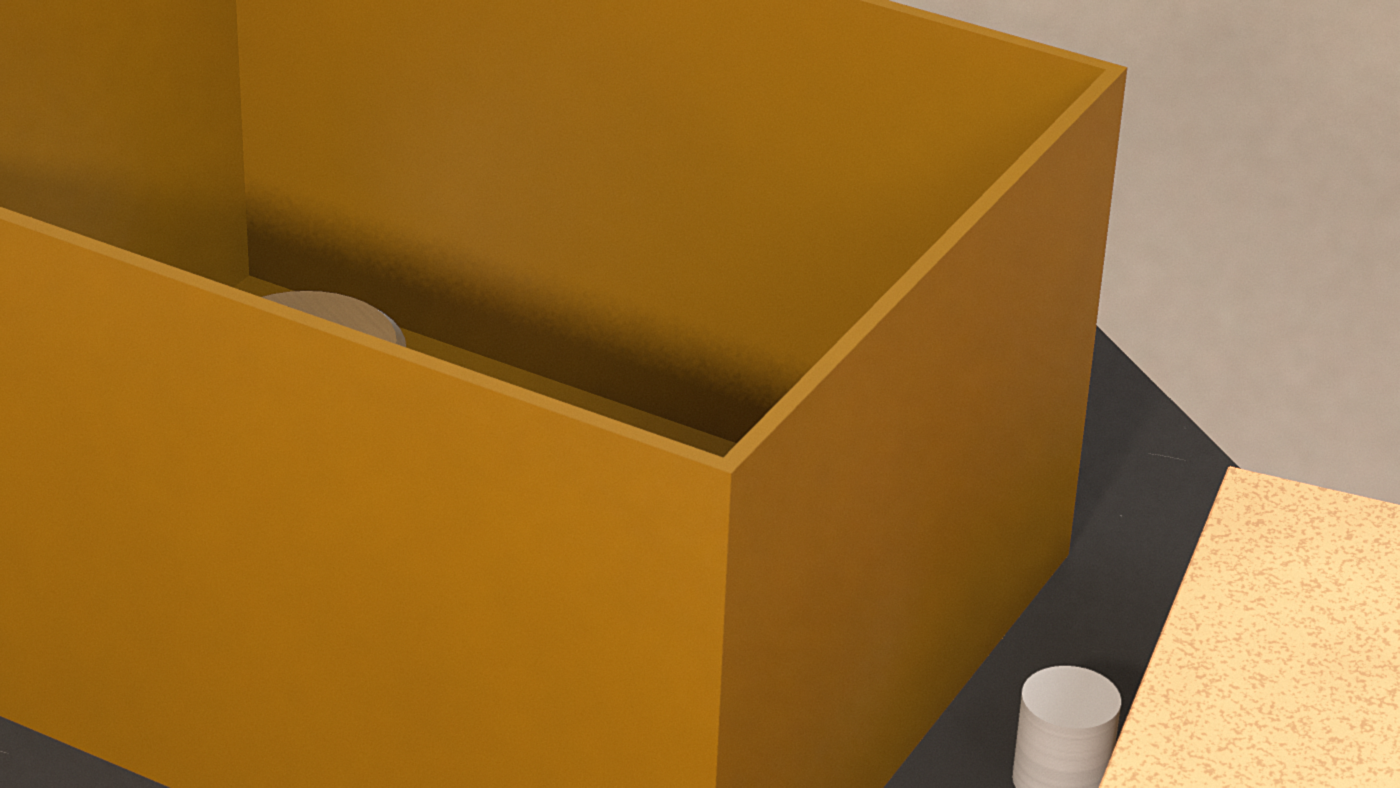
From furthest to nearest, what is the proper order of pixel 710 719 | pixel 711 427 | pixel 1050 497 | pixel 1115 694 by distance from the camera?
pixel 711 427 > pixel 1050 497 > pixel 1115 694 > pixel 710 719

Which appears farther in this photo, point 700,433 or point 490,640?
point 700,433

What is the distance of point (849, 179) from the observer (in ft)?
4.22

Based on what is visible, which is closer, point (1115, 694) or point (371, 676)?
point (371, 676)

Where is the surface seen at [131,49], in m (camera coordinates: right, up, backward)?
(-0.229, 0.139, -1.343)

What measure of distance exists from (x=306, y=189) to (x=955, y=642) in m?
0.38

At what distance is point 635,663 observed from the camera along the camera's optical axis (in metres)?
1.04

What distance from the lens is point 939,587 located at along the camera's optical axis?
1195 mm

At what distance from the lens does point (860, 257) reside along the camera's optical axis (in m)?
1.30

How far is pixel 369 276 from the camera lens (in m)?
1.44

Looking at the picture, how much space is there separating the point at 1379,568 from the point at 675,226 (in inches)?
12.93

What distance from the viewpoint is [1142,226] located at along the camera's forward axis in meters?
3.32

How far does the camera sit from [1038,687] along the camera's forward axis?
47.11 inches

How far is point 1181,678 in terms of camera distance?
1.11 m

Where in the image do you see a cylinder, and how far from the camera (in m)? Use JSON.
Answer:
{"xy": [1065, 729], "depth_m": 1.179}

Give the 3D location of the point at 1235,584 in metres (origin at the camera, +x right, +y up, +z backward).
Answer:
(0.186, -0.066, -1.158)

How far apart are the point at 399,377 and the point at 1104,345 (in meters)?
0.50
